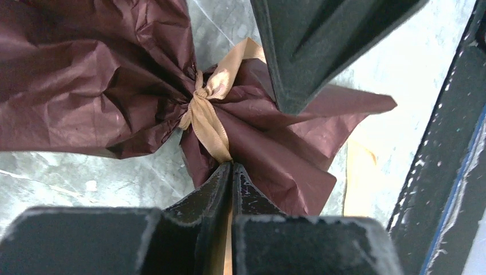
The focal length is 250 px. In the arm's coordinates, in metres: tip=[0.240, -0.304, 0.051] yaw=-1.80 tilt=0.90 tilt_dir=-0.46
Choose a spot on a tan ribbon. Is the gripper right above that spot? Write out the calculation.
Tan ribbon: pixel (210, 132)
Spot straight below the gripper: (219, 161)
Offset right in the image ~ -0.015 m
Offset up in the image ~ 0.021 m
Image right, in the arm's axes = (cos(yaw), sin(yaw)) = (cos(-1.80), sin(-1.80)) = (-0.227, -0.974)
Image up, in the arm's axes = (-sin(yaw), cos(yaw)) = (0.974, -0.227)
Move = offset right * image right + offset up * image up = -0.015 * (-0.227, -0.974) + 0.021 * (0.974, -0.227) = (0.024, 0.010) m
New position = tip + move = (0.240, -0.304) + (0.024, 0.010) = (0.264, -0.294) m
Length of the move = sqrt(0.024**2 + 0.010**2) = 0.026 m
Lined up (within 0.02 m)? 0.026 >= 0.02, so no
